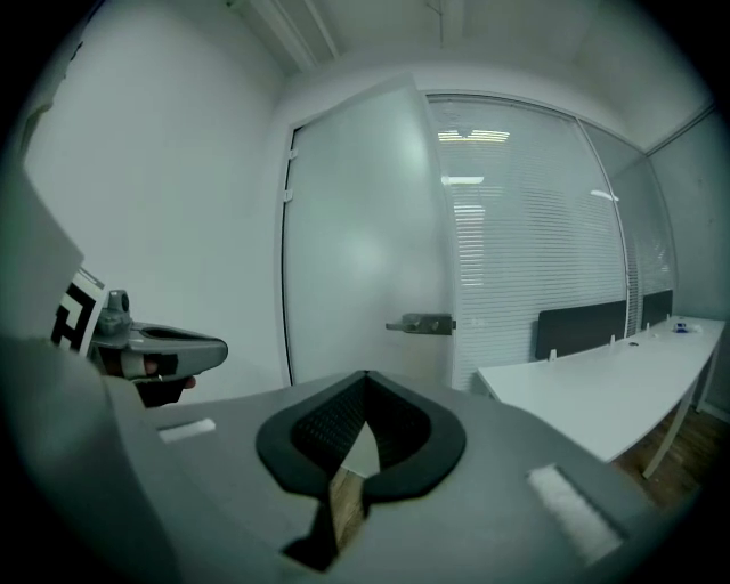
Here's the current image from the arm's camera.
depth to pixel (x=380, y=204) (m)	0.770
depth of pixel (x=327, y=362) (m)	0.832
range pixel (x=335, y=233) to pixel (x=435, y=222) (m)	0.472
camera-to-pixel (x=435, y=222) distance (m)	0.704
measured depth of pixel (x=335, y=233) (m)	0.828
